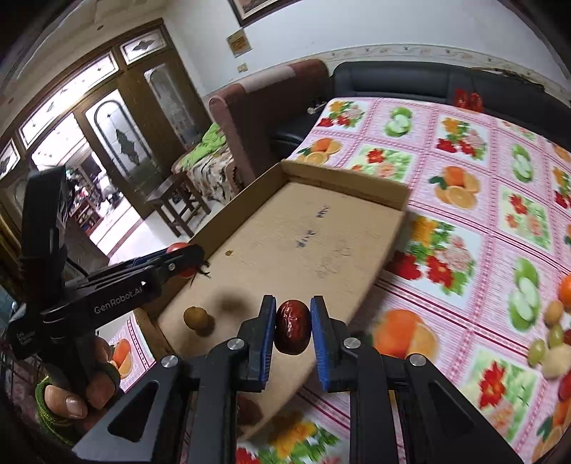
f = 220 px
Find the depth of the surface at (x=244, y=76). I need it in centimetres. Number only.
188.8
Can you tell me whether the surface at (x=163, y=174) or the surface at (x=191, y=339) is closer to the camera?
surface at (x=191, y=339)
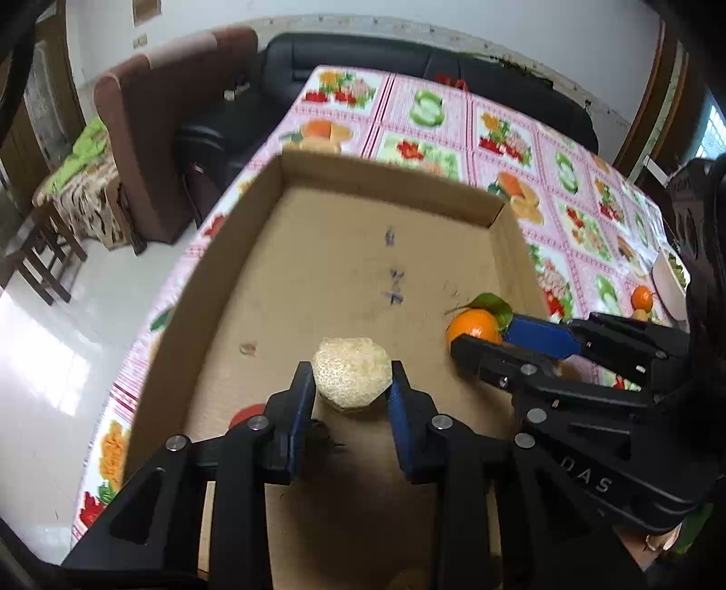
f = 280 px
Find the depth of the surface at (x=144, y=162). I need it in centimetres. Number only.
80.1
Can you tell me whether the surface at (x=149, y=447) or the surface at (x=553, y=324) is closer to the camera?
surface at (x=149, y=447)
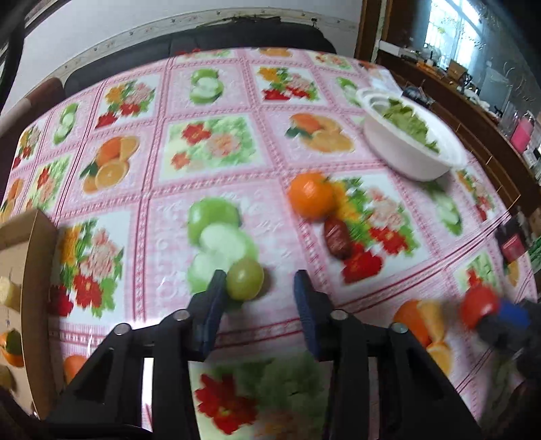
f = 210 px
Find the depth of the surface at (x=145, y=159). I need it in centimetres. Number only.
18.8
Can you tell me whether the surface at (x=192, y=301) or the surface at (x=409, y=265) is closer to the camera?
surface at (x=192, y=301)
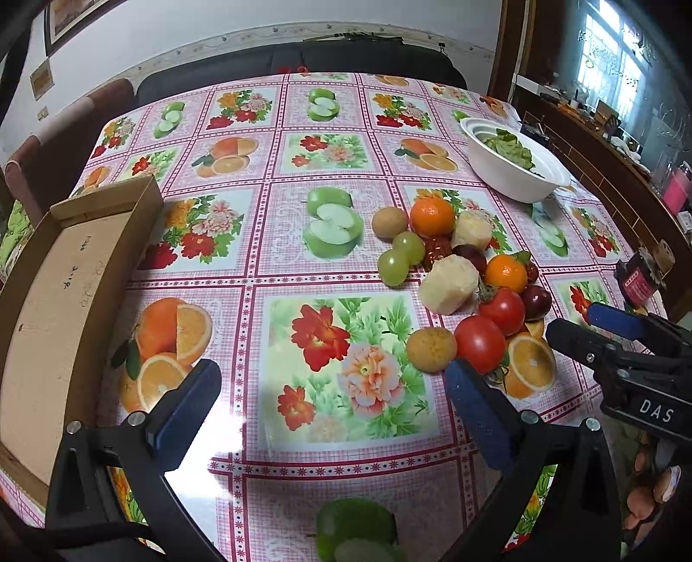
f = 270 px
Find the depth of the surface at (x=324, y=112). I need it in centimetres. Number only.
33.0
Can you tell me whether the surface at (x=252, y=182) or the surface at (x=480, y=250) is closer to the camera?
surface at (x=480, y=250)
